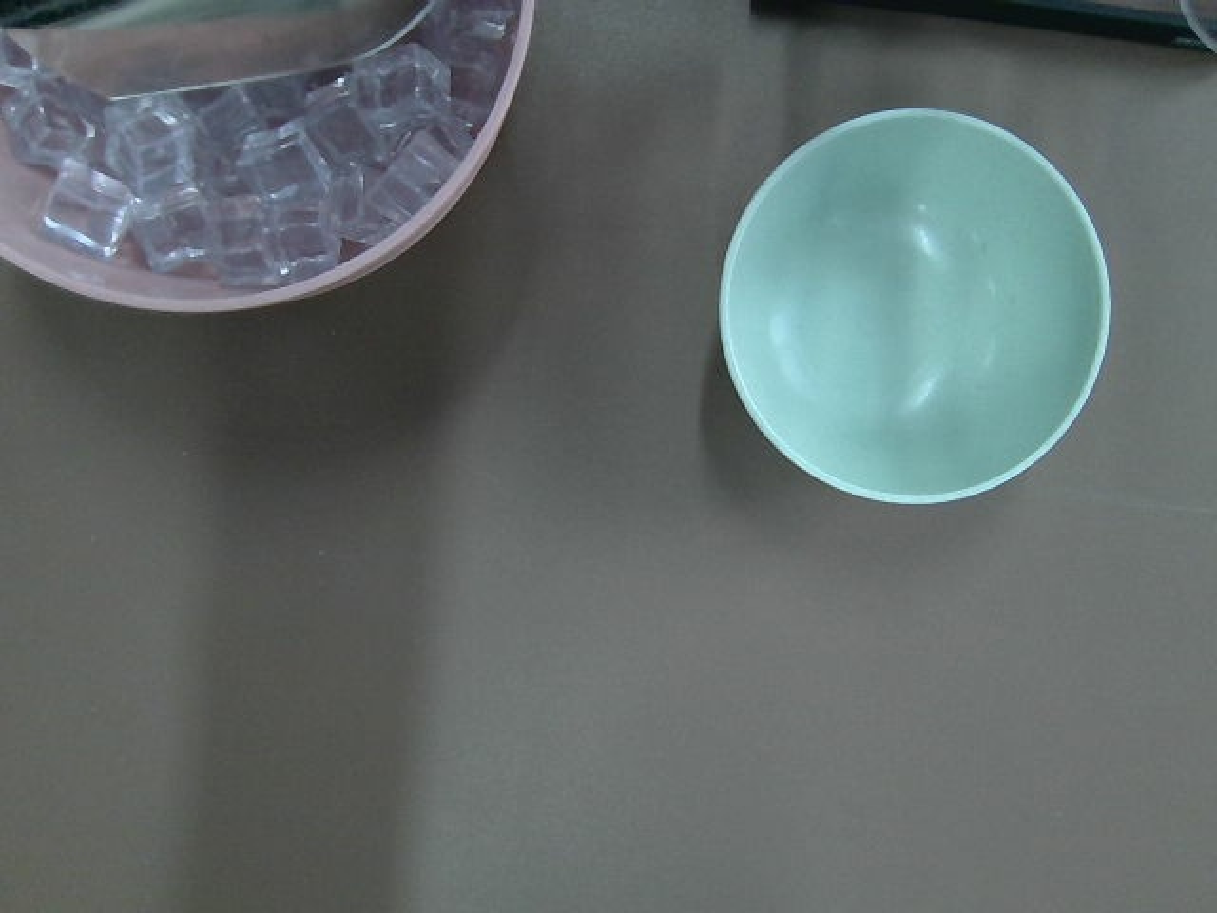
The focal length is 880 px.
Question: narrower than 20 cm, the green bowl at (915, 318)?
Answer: yep

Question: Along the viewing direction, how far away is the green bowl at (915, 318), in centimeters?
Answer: roughly 35.1 cm

